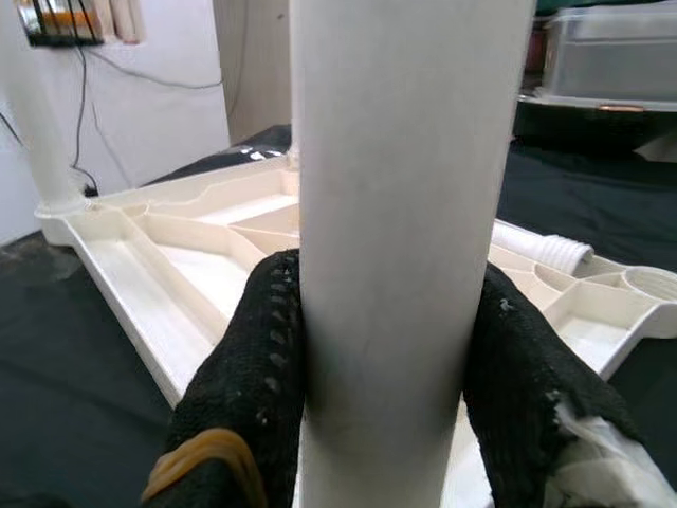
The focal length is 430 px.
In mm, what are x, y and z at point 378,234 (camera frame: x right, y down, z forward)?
(6, -2, 62)

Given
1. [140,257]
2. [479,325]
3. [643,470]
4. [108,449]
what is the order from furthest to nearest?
[140,257] > [108,449] > [479,325] > [643,470]

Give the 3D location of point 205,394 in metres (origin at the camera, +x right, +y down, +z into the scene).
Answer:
(-0.018, 0.020, 0.057)

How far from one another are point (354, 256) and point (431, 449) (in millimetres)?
42

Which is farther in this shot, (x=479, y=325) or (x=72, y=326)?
(x=72, y=326)

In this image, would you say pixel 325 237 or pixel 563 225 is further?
pixel 563 225

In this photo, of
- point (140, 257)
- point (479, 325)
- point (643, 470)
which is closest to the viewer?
point (643, 470)

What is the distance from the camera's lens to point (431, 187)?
0.198 feet

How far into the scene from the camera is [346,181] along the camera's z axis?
6.2cm

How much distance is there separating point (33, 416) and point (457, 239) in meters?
0.238

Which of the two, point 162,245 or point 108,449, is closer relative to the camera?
point 108,449

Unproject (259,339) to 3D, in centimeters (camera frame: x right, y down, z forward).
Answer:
(-1.2, 1.4, 6.5)

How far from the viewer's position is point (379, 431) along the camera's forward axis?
2.98 inches

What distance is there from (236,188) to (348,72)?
0.370 m

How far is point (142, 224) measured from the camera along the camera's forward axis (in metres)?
0.345

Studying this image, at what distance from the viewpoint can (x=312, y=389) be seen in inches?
3.10

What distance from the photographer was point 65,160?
1.243 feet

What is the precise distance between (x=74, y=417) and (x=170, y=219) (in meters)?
0.169

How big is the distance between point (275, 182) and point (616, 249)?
12.82 inches

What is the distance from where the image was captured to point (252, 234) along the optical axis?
32.4 cm

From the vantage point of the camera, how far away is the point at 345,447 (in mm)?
80

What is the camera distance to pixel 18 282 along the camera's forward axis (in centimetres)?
29.6

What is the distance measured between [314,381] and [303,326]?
11 mm
